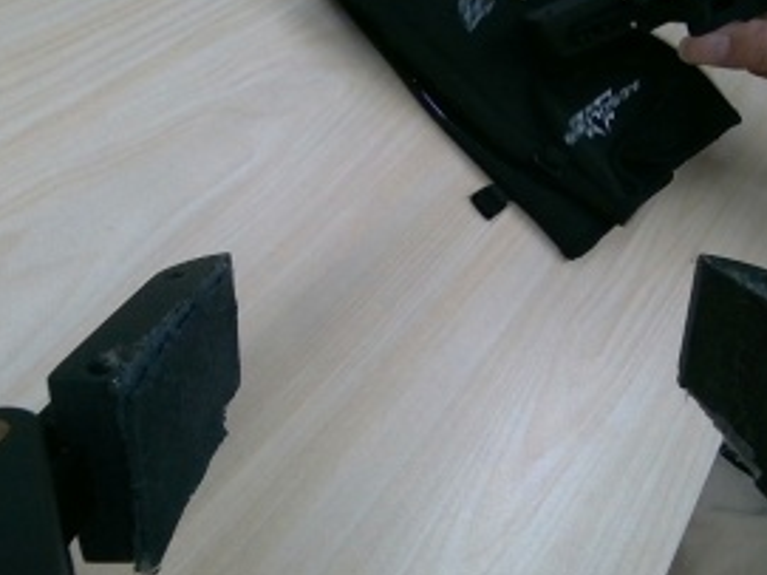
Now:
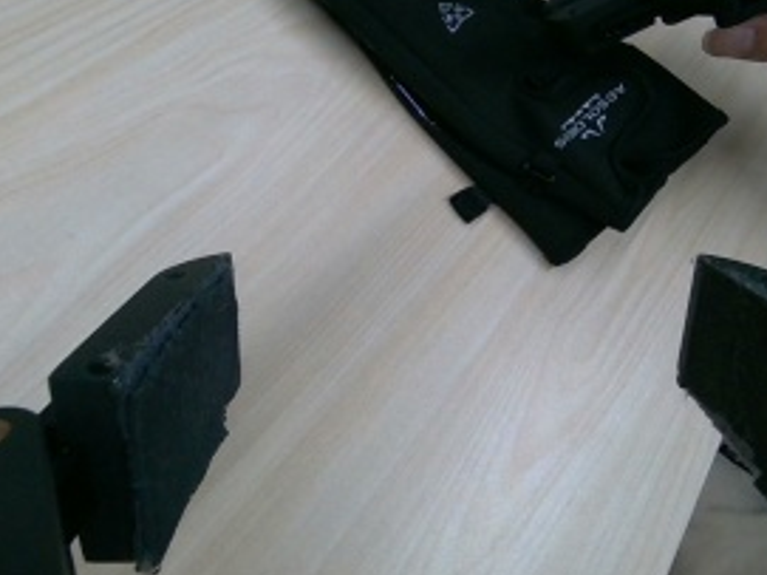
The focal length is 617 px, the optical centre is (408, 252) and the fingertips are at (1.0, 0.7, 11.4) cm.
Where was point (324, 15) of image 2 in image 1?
[348, 23]
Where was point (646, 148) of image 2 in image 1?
[649, 148]
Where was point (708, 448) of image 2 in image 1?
[711, 445]
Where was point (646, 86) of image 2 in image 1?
[662, 83]
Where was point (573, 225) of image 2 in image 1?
[586, 222]
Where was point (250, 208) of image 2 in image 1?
[277, 206]
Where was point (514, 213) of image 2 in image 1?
[531, 210]
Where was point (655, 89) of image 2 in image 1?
[670, 86]
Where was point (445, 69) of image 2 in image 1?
[465, 65]
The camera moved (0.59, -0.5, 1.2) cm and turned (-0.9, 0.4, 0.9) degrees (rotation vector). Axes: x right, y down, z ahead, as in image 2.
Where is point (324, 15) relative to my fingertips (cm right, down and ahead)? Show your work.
In image 1: (348, 23)
Lens distortion: small
With the camera's turn undone = (348, 23) rotated by (0.9, -0.4, -0.9) degrees = (340, 13)
Parallax in x = 340 - 324 = 16 px
Pixels from centre = 340 - 408 = -68 px
Depth = (focal length × move right - pixels from centre × move ahead) / parallax = (617 × 0.59 - (-68) × 1.2) / 16 = (364.03 - (-81.6)) / 16 = 445.63 / 16 = 27.9 cm
Right of the camera = (x - centre x) × depth / focal length = (324 - 408) × 27.9 / 617 = -3.8 cm
Down from the camera = (y - centre y) × depth / focal length = (15 - 252) × 27.9 / 617 = -10.7 cm
Offset = (right, down, depth) - fingertips = (-3.8, -10.7, 27.9) - (1.0, 0.7, 11.4) = (-4.8, -11.4, 16.5) cm
Would closing now pinch that exact spot? no
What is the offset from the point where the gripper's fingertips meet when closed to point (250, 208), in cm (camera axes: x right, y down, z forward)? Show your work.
In image 1: (277, 206)
Lens distortion: small
With the camera's turn undone = (277, 206) rotated by (0.9, -0.4, -0.9) degrees = (272, 198)
Parallax in x = 272 - 250 = 22 px
Pixels from centre = 272 - 408 = -136 px
Depth = (focal length × move right - pixels from centre × move ahead) / parallax = (617 × 0.59 - (-136) × 1.2) / 22 = (364.03 - (-163.2)) / 22 = 527.23 / 22 = 24.0 cm
Right of the camera = (x - centre x) × depth / focal length = (250 - 408) × 24.0 / 617 = -6.1 cm
Down from the camera = (y - centre y) × depth / focal length = (208 - 252) × 24.0 / 617 = -1.7 cm
Offset = (right, down, depth) - fingertips = (-6.1, -1.7, 24.0) - (1.0, 0.7, 11.4) = (-7.1, -2.4, 12.6) cm
Would closing now pinch that exact spot? no
